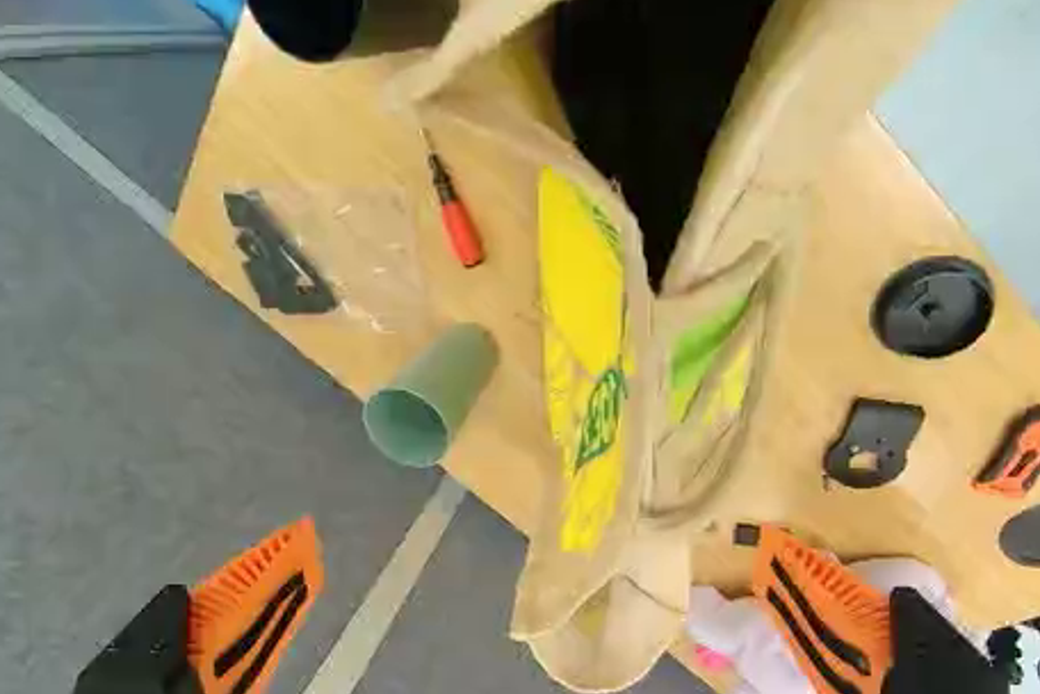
Q: Determine whether the screwdriver or the bag is closer to the camera. Tell me briefly.
A: The bag is closest.
Q: What is the length of the green cup at its widest or tallest, whichever is longer? [cm] Tell me briefly.
A: It comes to about 17.3 cm.
Q: How wide do my fingers need to spread to hold the green cup? [cm] Tell me briefly.
A: Looks like 7.4 cm.
Q: How far off is the bag from the green cup? [cm] Tell me briefly.
A: Estimated: 15.2 cm.
Q: Could you estimate how far the green cup is from the camera? [cm] Tell me briefly.
A: Around 49.7 cm.
